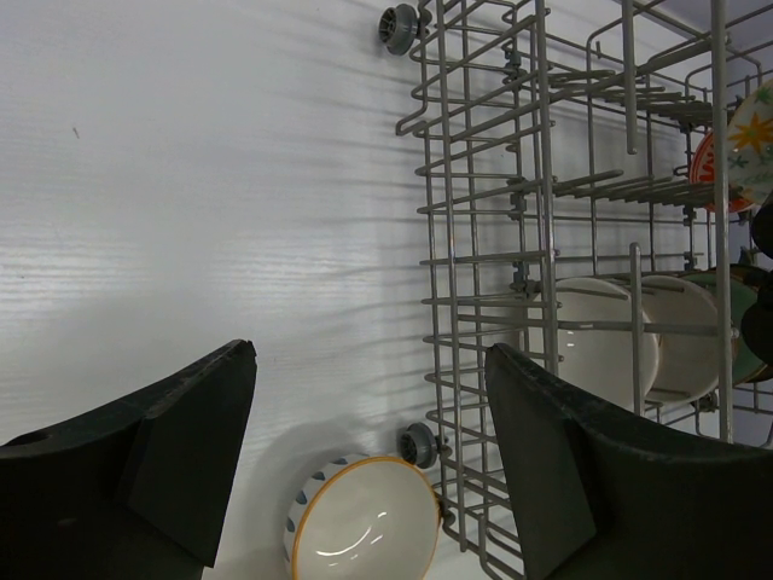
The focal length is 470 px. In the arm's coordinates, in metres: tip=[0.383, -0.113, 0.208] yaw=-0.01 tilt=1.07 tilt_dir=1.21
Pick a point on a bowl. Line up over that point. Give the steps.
Bowl: at (364, 520)
Where the gripper would land: (226, 340)
Offset right in the picture ≈ 0.097 m
Offset up in the picture ≈ -0.133 m
Picture right, in the arm's axes = (cos(yaw), sin(yaw)) = (cos(-0.01), sin(-0.01)) = (1.000, -0.010)
Picture up, in the arm's axes = (-sin(yaw), cos(yaw)) = (0.010, 1.000)
Move = offset right × picture right + offset up × picture up = 0.097 × (1.000, -0.010) + (-0.133) × (0.010, 1.000) = (0.096, -0.134) m
Target = tip + move = (0.383, -0.113) + (0.096, -0.134) = (0.479, -0.247) m
Distance to move = √(0.096² + (-0.134)²) = 0.165 m
Already lined up (within 0.02 m)? 0.165 ≥ 0.02, so no
